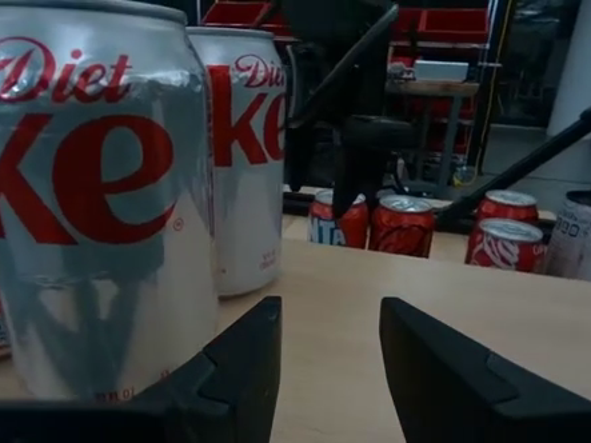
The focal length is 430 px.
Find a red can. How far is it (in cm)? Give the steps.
Location: (403, 218)
Endpoints: (372, 220), (433, 229)
Size in the image = sqrt((433 - 372)^2 + (229 - 220)^2) = 62 px
Actual size ≈ 6.1 cm
Depth = focal length * actual size / size in the image = 430 * 6.1 / 62 = 42.3 cm
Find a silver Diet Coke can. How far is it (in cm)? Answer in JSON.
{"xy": [236, 52], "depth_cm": 17.8}
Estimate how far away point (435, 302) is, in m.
0.23
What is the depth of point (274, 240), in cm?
23.0
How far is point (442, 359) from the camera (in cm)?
7.2
